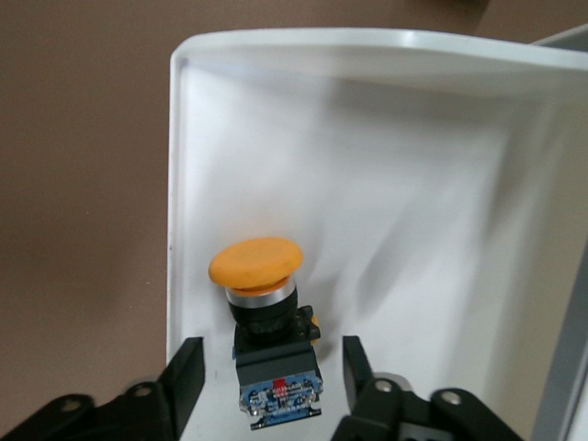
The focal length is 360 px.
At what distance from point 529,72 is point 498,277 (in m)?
0.101

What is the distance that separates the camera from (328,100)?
0.481 feet

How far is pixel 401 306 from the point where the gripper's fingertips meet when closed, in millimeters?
69

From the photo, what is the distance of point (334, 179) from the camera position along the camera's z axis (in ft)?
0.513

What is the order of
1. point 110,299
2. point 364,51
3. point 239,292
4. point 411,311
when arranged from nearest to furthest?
point 364,51 → point 239,292 → point 411,311 → point 110,299

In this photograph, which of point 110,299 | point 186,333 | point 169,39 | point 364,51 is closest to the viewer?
point 364,51

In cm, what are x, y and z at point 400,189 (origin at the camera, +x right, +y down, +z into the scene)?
(4.7, -1.5, 16.2)

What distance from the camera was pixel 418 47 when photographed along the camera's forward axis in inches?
3.76

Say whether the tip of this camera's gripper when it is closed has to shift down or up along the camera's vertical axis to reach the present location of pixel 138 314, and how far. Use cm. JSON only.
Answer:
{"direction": "down", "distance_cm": 4.5}

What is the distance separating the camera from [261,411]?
0.465ft

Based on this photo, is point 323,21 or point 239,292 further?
point 323,21

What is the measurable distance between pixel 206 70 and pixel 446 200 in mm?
119

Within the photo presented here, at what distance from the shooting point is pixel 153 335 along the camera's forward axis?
0.408 m

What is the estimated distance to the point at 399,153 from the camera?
0.516ft

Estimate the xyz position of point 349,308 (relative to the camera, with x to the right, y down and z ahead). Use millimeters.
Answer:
(26, 43, 176)

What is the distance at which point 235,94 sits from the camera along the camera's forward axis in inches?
5.47

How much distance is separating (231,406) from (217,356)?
0.030m

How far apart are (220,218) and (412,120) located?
0.303 ft

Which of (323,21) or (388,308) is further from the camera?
(323,21)

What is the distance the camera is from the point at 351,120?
0.150 metres

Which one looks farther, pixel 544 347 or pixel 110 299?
pixel 110 299

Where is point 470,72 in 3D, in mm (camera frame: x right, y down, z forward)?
(58, -50, 117)

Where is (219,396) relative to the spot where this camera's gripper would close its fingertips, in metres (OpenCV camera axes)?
(-0.026, 0.024, 0.007)

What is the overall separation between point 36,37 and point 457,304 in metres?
0.404

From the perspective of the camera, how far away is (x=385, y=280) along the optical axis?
0.175 m

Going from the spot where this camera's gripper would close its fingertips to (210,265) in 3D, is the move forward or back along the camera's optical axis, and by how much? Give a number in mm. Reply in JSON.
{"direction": "back", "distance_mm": 22}

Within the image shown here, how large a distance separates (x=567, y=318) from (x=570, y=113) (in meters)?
0.085
